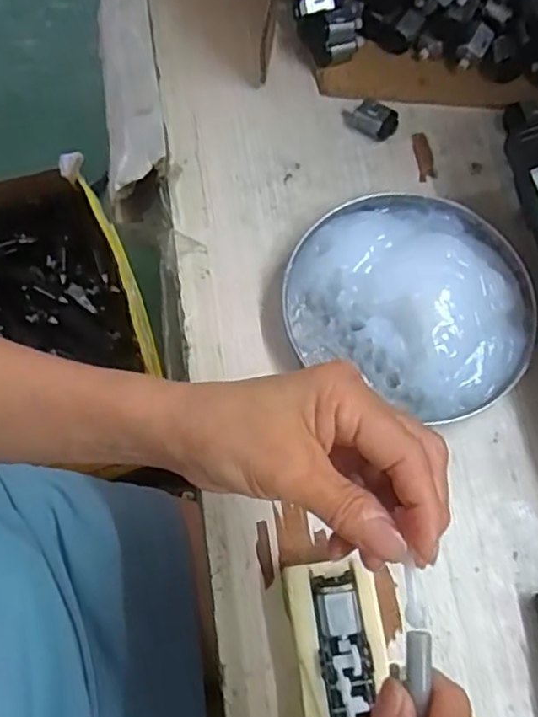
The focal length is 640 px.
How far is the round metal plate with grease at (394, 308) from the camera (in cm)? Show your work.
Endpoints: (282, 308), (537, 308)
Physical span ~ 15.2 cm
Span in the image = 537 - 282 = 255 px
Distance = focal length * physical span / span in the image = 640 * 15.2 / 255 = 38.1 cm
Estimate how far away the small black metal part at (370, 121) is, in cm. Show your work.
Endpoints: (343, 119), (399, 119)
Physical span ~ 3.7 cm
Span in the image = 399 - 343 = 56 px
Distance = focal length * physical span / span in the image = 640 * 3.7 / 56 = 42.3 cm
